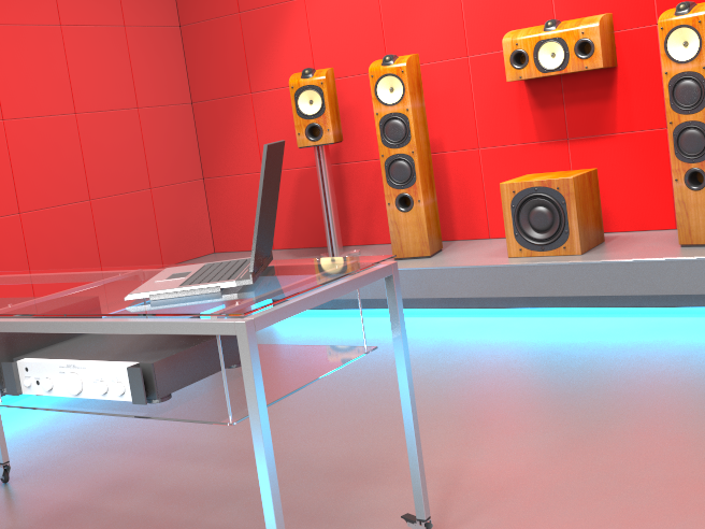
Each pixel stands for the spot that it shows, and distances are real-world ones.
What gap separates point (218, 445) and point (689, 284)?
6.78 feet

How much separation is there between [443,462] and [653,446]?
581 millimetres

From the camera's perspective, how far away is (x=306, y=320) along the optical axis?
4986 mm

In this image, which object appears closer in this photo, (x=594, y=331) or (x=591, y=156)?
(x=594, y=331)

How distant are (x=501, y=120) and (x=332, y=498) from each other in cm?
299

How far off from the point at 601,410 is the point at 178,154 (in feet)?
12.5

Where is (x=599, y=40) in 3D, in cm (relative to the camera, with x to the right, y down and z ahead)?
(117, -106, 451)

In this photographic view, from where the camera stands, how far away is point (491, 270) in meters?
4.43

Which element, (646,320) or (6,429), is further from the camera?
(646,320)

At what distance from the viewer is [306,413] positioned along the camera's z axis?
11.1ft

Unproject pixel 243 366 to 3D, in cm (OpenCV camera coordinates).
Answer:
(-20, 18, 170)

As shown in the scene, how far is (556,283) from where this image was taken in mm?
4275

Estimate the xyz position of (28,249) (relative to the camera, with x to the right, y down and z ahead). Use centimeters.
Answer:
(-174, -8, 509)

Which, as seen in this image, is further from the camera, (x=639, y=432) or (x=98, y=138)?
(x=98, y=138)

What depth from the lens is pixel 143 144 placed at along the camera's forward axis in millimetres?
5834

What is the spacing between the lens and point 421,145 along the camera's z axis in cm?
488

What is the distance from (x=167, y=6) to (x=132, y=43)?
427mm

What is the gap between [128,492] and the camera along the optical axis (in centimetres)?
284

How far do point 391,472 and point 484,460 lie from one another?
264 mm

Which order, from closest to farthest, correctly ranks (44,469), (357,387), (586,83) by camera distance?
(44,469), (357,387), (586,83)

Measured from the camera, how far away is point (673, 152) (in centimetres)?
416

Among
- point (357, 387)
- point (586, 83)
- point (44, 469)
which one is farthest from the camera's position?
point (586, 83)

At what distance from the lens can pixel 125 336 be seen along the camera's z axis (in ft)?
7.35
